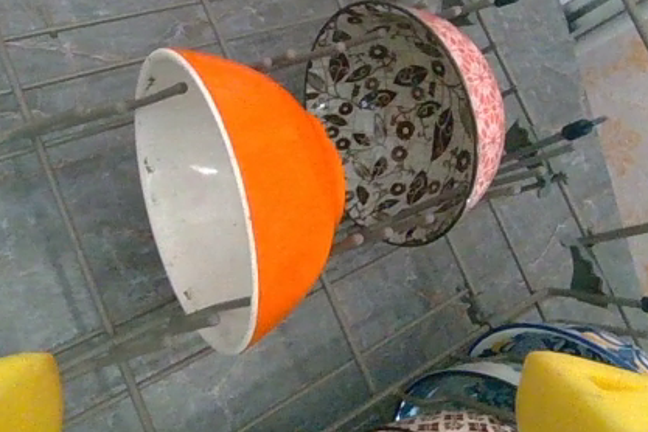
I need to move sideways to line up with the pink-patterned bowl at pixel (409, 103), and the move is 6 cm right.
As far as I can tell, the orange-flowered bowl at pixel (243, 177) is 18 cm from the camera.
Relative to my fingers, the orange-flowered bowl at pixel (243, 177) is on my left.
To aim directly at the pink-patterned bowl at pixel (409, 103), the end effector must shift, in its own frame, down.
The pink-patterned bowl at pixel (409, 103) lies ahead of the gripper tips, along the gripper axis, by 24 cm.
